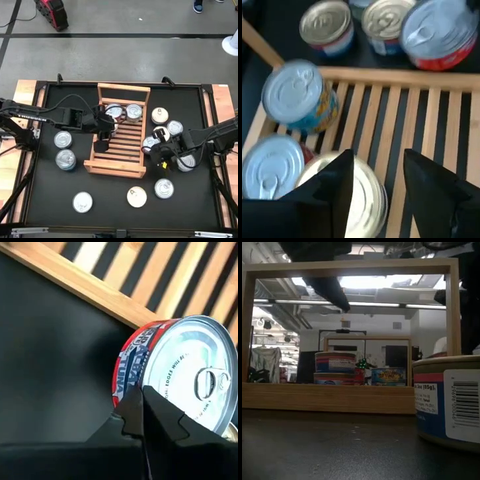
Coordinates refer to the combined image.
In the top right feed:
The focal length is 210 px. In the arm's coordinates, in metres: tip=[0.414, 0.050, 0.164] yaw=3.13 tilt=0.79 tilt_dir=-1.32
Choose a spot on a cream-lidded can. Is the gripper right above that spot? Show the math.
Cream-lidded can: pixel (362, 194)
Where the gripper would land: (405, 189)
Error right in the picture ≈ -0.041 m
Error up in the picture ≈ -0.008 m
Picture right, in the arm's axes = (cos(yaw), sin(yaw)) = (cos(3.13), sin(3.13)) = (-1.000, 0.012)
Picture up, in the arm's axes = (-sin(yaw), cos(yaw)) = (-0.012, -1.000)
Move = error right × picture right + error up × picture up = -0.041 × (-1.000, 0.012) + (-0.008) × (-0.012, -1.000) = (0.041, 0.008) m
Goal = tip + move = (0.414, 0.050) + (0.041, 0.008) = (0.455, 0.058) m
Distance to move = √(0.041² + 0.008²) = 0.042 m
Lined up (within 0.02 m)? 0.042 ≥ 0.02, so no
